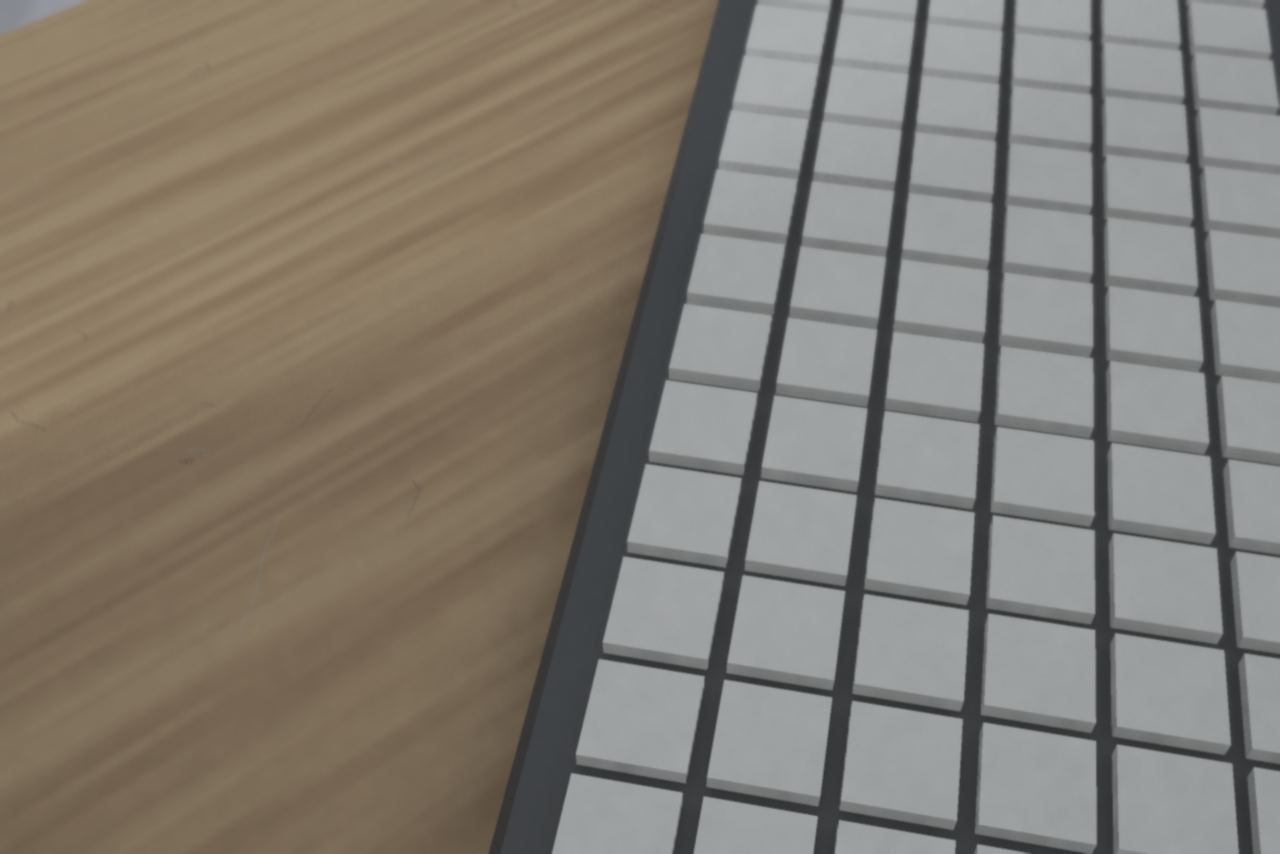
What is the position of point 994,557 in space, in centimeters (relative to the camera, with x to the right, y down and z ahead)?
(5.6, 2.1, 23.4)

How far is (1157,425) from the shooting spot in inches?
9.89

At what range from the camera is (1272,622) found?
226mm

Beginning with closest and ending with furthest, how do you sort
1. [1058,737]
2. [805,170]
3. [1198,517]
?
1. [1058,737]
2. [1198,517]
3. [805,170]

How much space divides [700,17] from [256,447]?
0.517 feet

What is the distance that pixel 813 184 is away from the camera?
29.1 cm

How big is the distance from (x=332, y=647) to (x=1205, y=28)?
0.23 meters

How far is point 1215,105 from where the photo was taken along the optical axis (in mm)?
309

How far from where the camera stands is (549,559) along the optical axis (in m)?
0.25

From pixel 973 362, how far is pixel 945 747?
0.08 metres

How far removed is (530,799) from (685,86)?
18.5cm

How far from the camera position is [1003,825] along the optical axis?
0.672 ft

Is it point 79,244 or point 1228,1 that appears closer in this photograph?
point 79,244

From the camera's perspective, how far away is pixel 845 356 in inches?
10.29

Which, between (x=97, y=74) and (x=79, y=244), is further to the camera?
(x=97, y=74)

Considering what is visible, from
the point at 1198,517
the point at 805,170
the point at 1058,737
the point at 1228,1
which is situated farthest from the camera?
the point at 1228,1

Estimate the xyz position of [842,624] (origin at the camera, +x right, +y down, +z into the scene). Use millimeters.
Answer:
(31, 31, 229)

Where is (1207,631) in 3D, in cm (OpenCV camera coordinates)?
(8.6, 3.1, 22.5)

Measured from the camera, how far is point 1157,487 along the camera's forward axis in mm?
243

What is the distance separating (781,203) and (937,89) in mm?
50

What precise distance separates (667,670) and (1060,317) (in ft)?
0.34

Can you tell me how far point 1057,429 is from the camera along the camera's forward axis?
25.3cm

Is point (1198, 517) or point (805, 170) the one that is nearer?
point (1198, 517)
